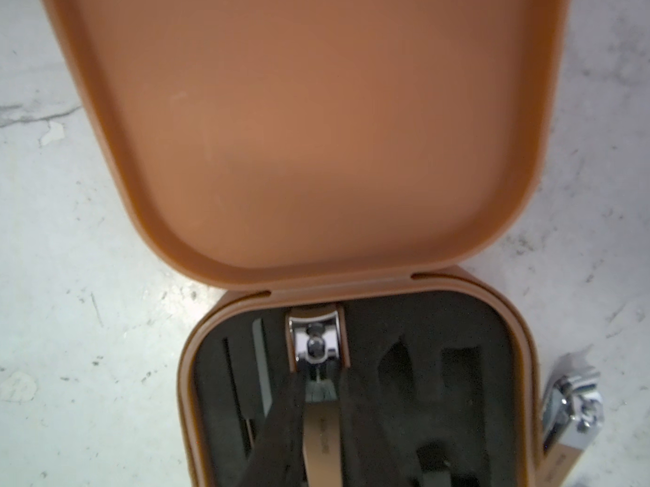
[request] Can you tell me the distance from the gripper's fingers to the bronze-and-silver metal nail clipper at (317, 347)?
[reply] 0.7 inches.
